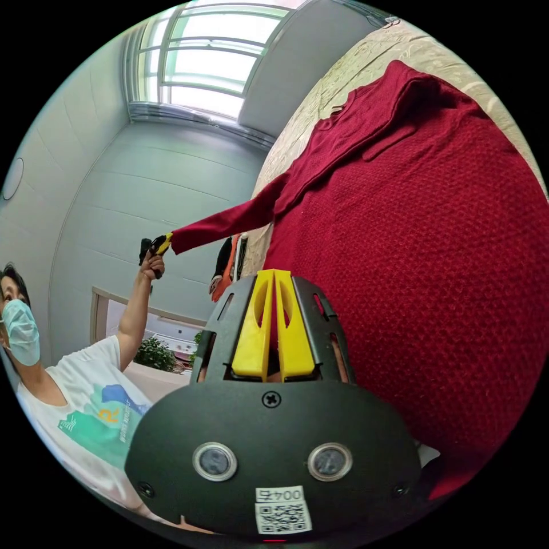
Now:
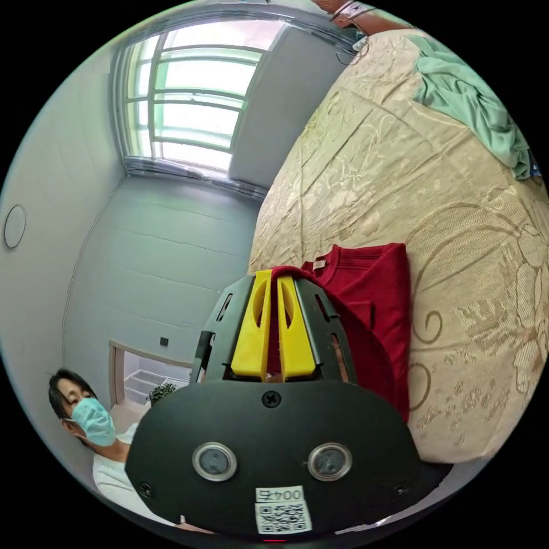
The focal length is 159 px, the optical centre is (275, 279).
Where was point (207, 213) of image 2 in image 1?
[211, 158]
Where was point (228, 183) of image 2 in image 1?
[236, 129]
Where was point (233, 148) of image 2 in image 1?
[246, 93]
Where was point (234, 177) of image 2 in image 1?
[244, 123]
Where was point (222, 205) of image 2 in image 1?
[228, 151]
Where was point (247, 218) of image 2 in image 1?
[253, 166]
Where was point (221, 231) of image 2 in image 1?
[224, 177]
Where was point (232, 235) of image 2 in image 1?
[236, 183]
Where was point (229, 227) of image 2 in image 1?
[234, 174]
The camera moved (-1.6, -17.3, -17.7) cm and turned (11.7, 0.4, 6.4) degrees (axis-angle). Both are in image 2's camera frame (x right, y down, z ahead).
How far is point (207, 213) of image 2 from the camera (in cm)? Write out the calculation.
In image 1: (211, 158)
Lens distortion: too large to triangulate
Depth ≈ 223.1 cm
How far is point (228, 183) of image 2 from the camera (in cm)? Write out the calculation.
In image 1: (236, 129)
Lens distortion: too large to triangulate
Depth ≈ 223.0 cm
